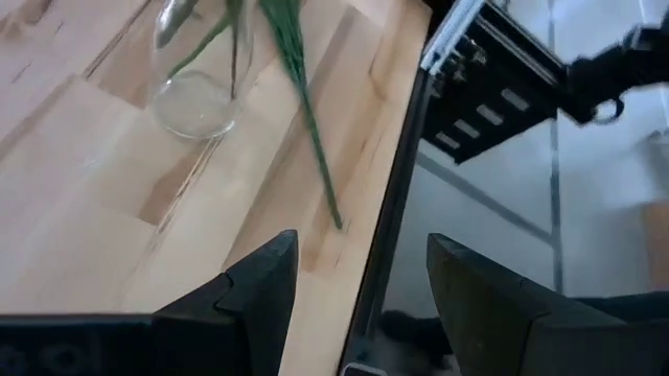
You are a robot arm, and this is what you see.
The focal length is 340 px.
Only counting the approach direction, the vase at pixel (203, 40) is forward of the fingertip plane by 0.177 meters.
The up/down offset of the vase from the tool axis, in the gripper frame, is 0.075 meters up.
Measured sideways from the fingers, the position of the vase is 0.110 meters left.
